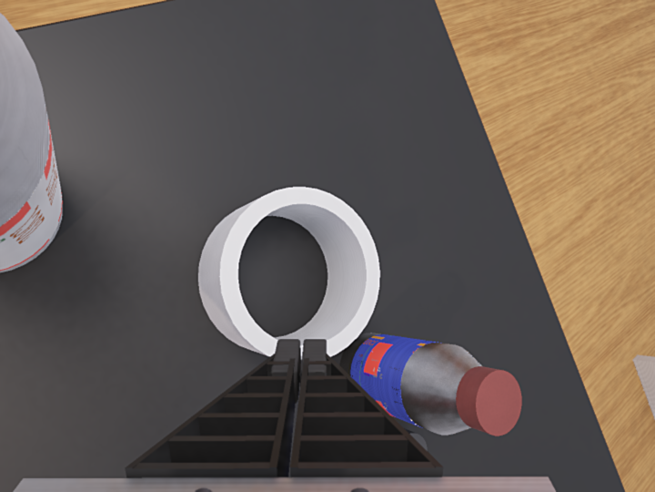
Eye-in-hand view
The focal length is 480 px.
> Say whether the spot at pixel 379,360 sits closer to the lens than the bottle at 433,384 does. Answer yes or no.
No
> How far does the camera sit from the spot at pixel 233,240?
Approximately 23.8 cm
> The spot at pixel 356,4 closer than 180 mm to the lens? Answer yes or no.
No
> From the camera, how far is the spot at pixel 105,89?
Approximately 26.1 cm
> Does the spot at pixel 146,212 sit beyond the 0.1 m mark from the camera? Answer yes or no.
Yes
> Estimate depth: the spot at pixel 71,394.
Approximately 24.2 cm
